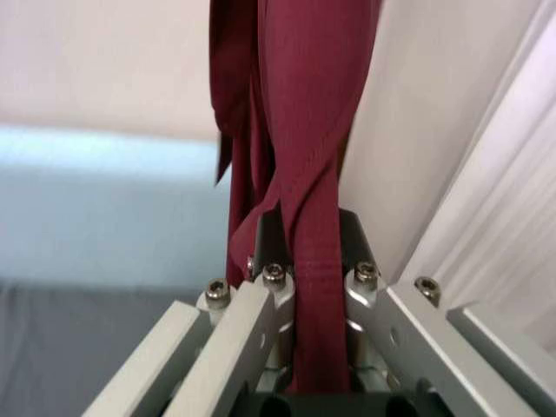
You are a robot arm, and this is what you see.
The point at (99,82) sits 712 millimeters from the camera.
Measured in 3D, the distance from the point at (45,52) to the point at (103,349) is 621 millimeters.
Between the point at (201,265) and the point at (168,197), the lens is nearest to the point at (168,197).
The distance between the lens and the point at (112,113) is 760 millimeters.
The estimated depth of the point at (115,37) from the camera is 651 millimeters.
The straight-line distance between the point at (168,197) and the point at (112,113) is 230 millimeters.
